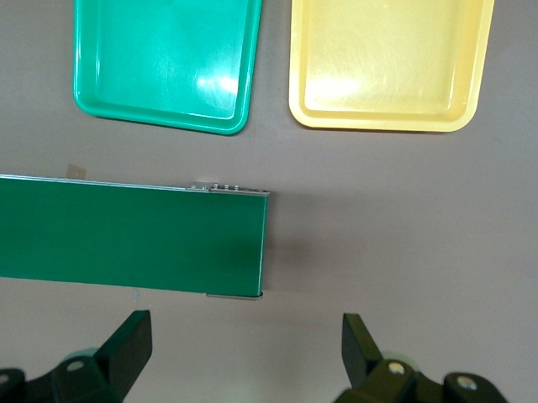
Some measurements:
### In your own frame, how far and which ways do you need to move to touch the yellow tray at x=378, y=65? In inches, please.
right by 6.7 inches, up by 8.8 inches, forward by 13.0 inches

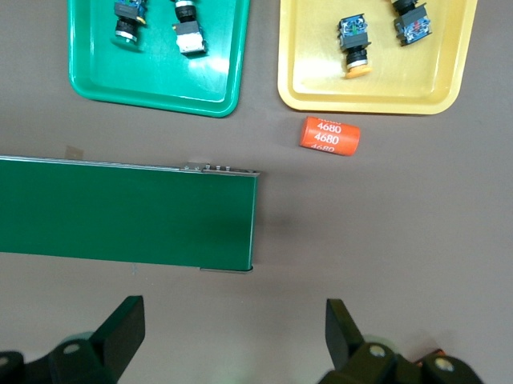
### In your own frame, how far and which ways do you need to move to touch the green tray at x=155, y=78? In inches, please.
left by 5.7 inches, up by 7.9 inches, forward by 13.4 inches

